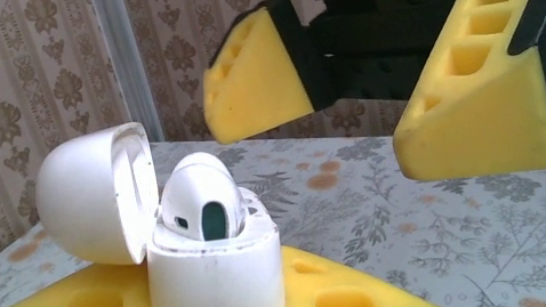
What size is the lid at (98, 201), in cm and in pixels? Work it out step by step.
True size ≈ 2.1 cm
Opposite edges: (84, 136), (112, 264)
Apparent size = √((112 − 84)² + (264 − 136)²) = 131 px
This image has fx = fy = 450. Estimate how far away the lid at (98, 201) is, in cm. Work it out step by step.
Distance from the camera = focal length × true size / apparent size = 450 × 2.1 / 131 = 7.2 cm
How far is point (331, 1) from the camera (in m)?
0.210
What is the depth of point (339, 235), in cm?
46.9
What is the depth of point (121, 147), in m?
0.078
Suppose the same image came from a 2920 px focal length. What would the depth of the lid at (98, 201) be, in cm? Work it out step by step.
Distance from the camera = focal length × true size / apparent size = 2920 × 2.1 / 131 = 46.8 cm
